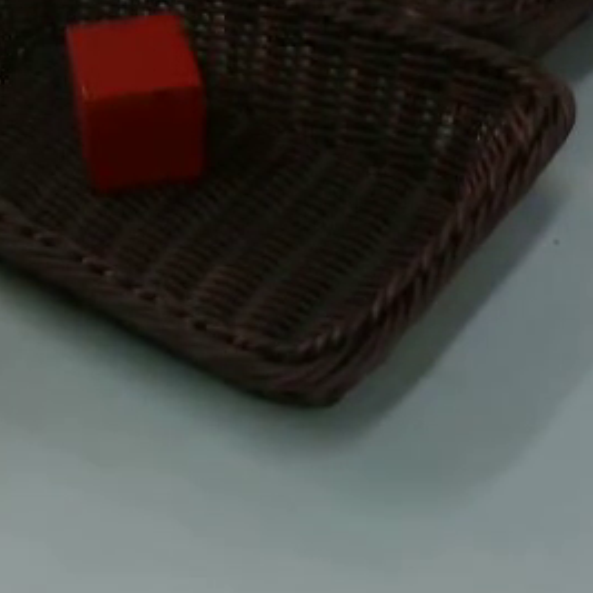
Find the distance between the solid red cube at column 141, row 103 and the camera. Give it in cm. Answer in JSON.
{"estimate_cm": 54.5}

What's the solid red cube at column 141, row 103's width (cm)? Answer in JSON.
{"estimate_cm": 5.0}

